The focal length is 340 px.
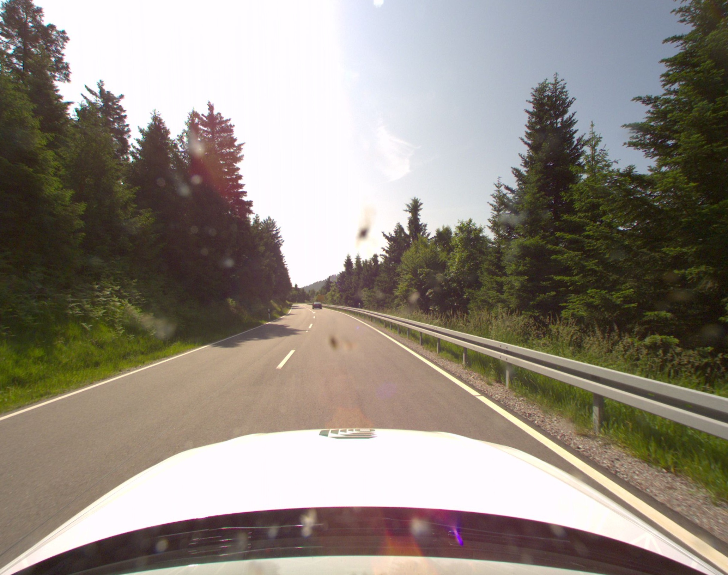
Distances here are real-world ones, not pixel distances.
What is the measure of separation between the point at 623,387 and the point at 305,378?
4992 mm

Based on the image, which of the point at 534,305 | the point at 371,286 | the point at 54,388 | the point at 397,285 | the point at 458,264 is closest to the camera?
the point at 54,388

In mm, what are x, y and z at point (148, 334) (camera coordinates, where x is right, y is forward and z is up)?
(-8846, 13405, -1911)

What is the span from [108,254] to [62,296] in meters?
5.79

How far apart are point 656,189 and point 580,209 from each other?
8.27 metres

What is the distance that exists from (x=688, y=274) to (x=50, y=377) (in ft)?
54.2

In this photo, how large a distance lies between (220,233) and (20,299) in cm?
1523

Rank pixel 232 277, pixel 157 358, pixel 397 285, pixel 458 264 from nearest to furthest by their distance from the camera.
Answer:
pixel 157 358
pixel 458 264
pixel 232 277
pixel 397 285

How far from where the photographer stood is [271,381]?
21.1 ft

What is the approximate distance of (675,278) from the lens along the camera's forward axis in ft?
38.3

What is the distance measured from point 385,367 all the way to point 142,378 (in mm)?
5397

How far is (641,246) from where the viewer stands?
41.0 feet

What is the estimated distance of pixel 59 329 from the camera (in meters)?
9.61

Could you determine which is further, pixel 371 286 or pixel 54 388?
pixel 371 286

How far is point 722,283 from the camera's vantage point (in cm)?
966

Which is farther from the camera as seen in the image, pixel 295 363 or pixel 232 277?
pixel 232 277

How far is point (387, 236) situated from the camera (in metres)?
40.0

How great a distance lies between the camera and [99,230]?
17.9 m

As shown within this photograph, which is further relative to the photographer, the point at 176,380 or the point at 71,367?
the point at 71,367

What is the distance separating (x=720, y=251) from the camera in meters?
9.34

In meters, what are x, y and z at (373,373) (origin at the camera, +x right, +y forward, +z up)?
(0.18, 7.15, -1.79)

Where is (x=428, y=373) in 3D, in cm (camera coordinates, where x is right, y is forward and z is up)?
(129, 706, -175)

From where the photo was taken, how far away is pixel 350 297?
77798mm
